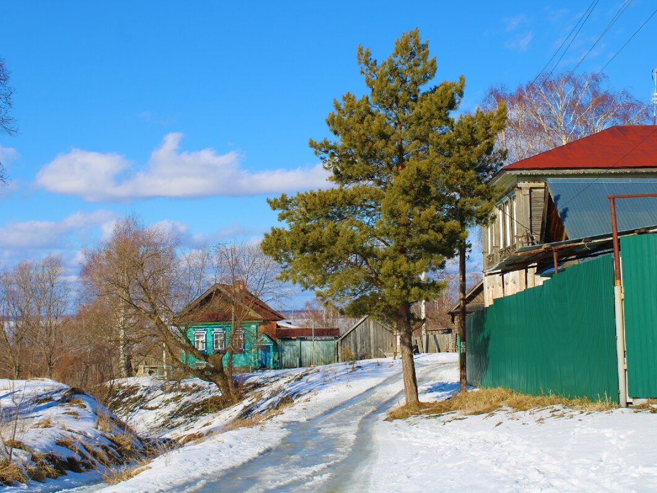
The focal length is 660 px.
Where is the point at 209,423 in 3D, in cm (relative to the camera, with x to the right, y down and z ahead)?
(-472, 704, 2625)

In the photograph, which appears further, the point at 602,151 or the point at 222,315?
the point at 222,315

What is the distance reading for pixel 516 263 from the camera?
56.3 feet

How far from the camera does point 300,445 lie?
12.7 metres

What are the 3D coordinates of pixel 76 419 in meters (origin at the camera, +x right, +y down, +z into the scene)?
(-5.84, 4.00, 15.32)

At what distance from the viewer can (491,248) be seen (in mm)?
31037

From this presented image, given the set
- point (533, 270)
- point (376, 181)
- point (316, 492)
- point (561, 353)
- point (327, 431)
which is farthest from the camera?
point (533, 270)

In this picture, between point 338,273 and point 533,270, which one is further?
point 533,270

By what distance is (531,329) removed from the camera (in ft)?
48.7

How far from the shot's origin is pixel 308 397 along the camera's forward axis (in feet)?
81.5

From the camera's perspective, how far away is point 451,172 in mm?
16543

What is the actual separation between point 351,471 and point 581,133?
1357 inches

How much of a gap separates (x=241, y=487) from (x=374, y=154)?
10906 millimetres

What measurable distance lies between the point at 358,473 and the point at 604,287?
5.11 m

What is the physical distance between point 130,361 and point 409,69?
35254 millimetres

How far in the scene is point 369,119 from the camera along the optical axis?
17.5 meters

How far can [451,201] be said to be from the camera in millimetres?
17011

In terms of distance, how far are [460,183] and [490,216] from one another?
1759mm

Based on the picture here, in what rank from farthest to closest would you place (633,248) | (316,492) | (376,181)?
(376,181), (633,248), (316,492)

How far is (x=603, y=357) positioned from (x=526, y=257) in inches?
226

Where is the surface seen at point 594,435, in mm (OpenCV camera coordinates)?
(3383, 2399, 8336)

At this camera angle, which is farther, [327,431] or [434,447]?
[327,431]

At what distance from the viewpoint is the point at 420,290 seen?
16412mm
